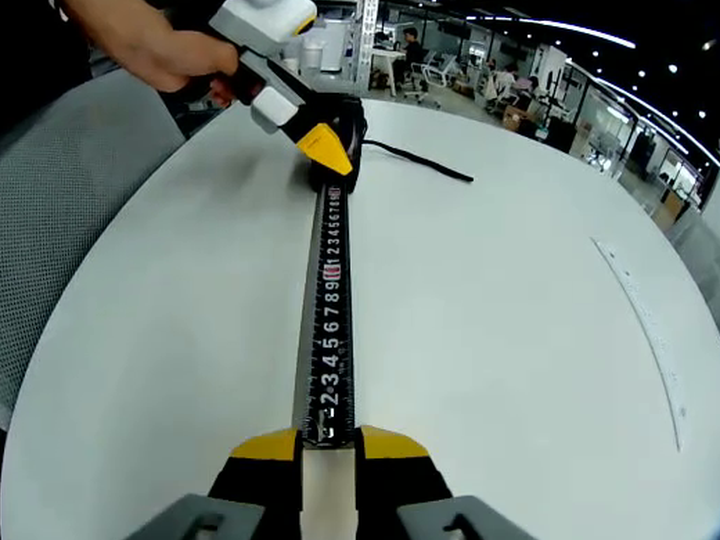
Compute the depth of the blade near 331,297 in camera coordinates. A rough figure will do. around 17 centimeters
Point 326,369 — depth? A rough figure will do. around 13 centimeters
Looking at this photo, is point 189,357 or point 310,136 farther from where the picture was taken? point 310,136
Let me know the depth of point 274,243. A rough figure will do. around 21 centimeters
Which is the closer of the two, point 211,130 or point 146,204? point 146,204
What's the straight distance from point 211,421 over to the blade near 331,297? A rough figure will do. around 10 centimeters
Quick one: depth of point 211,421? A rough figure will do. around 12 centimeters
